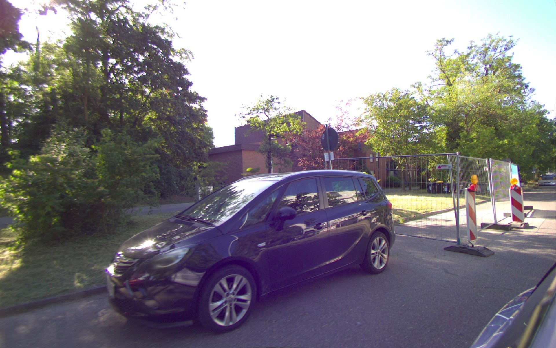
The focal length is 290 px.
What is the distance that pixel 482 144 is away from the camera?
2098 cm

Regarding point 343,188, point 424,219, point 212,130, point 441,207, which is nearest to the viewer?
point 343,188

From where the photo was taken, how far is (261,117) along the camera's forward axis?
48.8ft

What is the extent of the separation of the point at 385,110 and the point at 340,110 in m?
17.1

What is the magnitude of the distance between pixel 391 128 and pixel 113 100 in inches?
850

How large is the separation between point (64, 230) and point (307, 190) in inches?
233

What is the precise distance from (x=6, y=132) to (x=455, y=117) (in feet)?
118

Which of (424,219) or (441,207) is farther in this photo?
(441,207)

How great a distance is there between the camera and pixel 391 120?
84.1 feet

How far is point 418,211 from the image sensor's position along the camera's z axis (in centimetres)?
1174

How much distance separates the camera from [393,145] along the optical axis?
1104 inches

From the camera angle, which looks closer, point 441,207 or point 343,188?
point 343,188

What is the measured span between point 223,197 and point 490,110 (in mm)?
32085

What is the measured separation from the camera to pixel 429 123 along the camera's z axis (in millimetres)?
31411

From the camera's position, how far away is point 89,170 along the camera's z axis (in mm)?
7860

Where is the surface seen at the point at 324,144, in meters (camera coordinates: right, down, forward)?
(1.37, -0.69, 7.90)

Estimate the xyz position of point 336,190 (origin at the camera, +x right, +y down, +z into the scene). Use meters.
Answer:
(0.90, 0.28, 4.20)

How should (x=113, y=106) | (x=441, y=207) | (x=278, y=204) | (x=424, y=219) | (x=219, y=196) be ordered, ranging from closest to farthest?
(x=219, y=196), (x=278, y=204), (x=424, y=219), (x=441, y=207), (x=113, y=106)

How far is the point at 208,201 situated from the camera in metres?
4.07

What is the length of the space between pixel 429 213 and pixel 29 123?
25.3m

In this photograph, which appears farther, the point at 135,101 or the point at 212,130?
the point at 212,130

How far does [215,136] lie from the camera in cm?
5637

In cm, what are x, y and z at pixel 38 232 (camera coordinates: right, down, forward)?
(-499, 126, 608)
